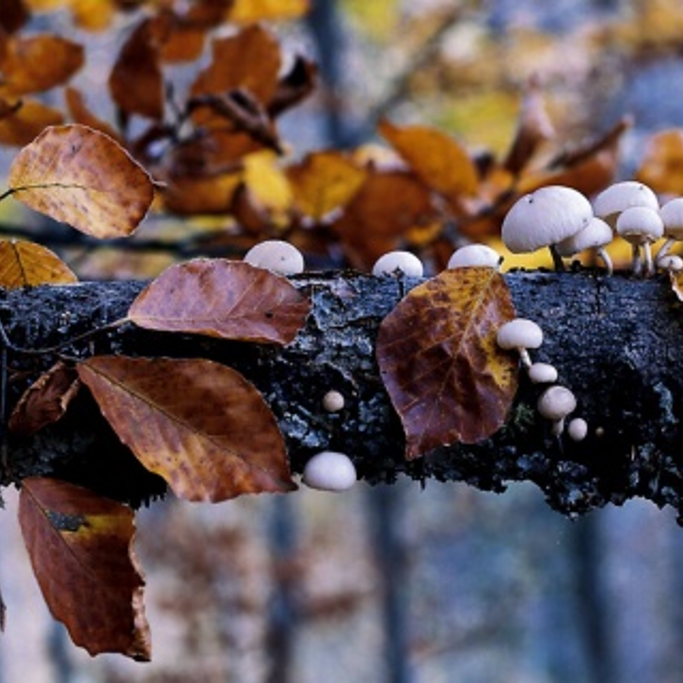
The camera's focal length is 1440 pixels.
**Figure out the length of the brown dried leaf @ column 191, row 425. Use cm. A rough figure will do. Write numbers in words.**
Seven centimetres

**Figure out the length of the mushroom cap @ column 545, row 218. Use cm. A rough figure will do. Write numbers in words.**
Three centimetres

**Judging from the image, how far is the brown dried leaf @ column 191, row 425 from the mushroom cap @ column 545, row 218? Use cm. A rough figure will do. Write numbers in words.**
Fourteen centimetres

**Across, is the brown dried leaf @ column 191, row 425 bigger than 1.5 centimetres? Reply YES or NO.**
YES

